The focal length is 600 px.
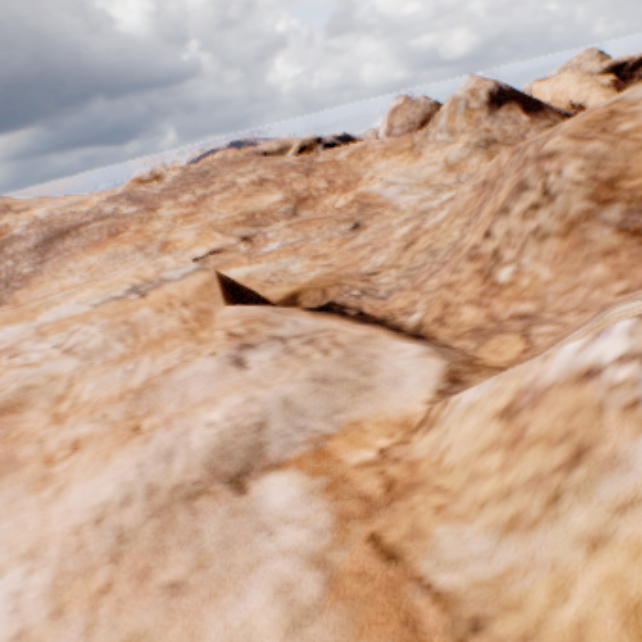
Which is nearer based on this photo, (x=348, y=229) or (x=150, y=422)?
(x=150, y=422)

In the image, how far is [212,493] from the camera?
390cm

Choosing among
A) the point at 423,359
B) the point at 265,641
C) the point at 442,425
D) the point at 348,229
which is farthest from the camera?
the point at 348,229

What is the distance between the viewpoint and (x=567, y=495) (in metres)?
2.65

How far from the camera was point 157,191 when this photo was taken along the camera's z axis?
23.6 metres

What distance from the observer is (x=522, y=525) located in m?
2.74

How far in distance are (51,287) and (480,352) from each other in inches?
515

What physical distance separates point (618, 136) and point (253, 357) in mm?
4521

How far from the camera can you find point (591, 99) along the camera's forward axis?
4713 cm

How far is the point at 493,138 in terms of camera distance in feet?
72.5

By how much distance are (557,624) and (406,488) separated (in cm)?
136

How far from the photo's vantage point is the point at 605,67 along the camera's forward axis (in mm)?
58490

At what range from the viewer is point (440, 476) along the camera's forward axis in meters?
3.56

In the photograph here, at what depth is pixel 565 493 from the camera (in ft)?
8.76

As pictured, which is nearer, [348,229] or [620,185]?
[620,185]

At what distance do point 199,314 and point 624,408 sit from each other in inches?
216

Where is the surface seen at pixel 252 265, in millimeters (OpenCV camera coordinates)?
(-1512, -1161, 13715)

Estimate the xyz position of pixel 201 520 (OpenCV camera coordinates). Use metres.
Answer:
(-0.75, 1.25, 3.66)

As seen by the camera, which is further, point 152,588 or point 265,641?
point 152,588

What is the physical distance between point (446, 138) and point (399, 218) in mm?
8711

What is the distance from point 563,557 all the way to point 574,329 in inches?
99.3

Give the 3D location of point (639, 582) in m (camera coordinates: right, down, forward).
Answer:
(1.22, 1.01, 2.18)

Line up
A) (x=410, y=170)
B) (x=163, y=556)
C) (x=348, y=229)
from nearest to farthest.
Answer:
(x=163, y=556) < (x=348, y=229) < (x=410, y=170)
